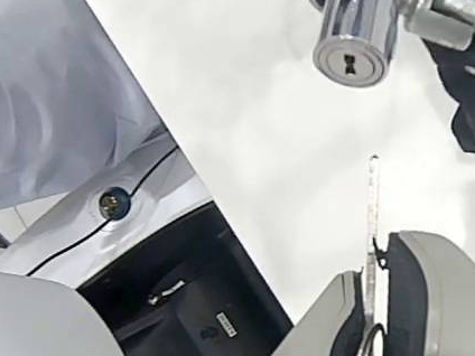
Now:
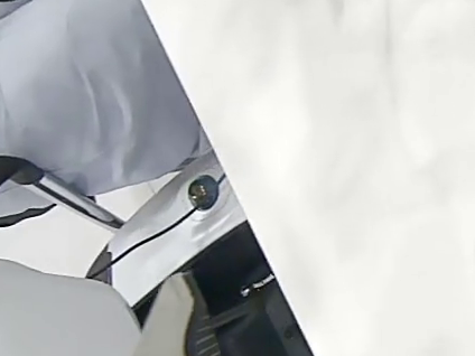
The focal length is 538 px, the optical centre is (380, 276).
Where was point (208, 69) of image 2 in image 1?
[178, 88]
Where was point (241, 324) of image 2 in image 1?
[153, 331]
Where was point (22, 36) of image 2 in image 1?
out of view
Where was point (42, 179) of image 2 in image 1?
out of view
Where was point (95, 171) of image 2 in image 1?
out of view
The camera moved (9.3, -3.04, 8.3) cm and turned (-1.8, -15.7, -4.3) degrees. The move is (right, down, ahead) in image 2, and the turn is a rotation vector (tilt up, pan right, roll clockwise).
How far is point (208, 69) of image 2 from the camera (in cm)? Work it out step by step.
Match in image 1: (178, 88)
Lens distortion: small
Corrected for the turn = (178, 88) rotated by (1.8, 15.7, 4.3) degrees = (347, 72)
Shift in x = 347 - 208 = 139 px
Pixels from centre = 347 - 380 = -33 px
Depth = (focal length * move right - pixels from centre * move ahead) / shift = (538 * 9.3 - (-33) * 8.3) / 139 = (5003.4 - (-273.9)) / 139 = 5277.3 / 139 = 38.0 cm
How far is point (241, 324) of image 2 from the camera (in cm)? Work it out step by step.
Match in image 1: (153, 331)
Lens distortion: small
Corrected for the turn = (153, 331) rotated by (1.8, 15.7, 4.3) degrees = (310, 300)
Shift in x = 310 - 241 = 69 px
Pixels from centre = 310 - 380 = -70 px
Depth = (focal length * move right - pixels from centre * move ahead) / shift = (538 * 9.3 - (-70) * 8.3) / 69 = (5003.4 - (-581)) / 69 = 5584.4 / 69 = 80.9 cm
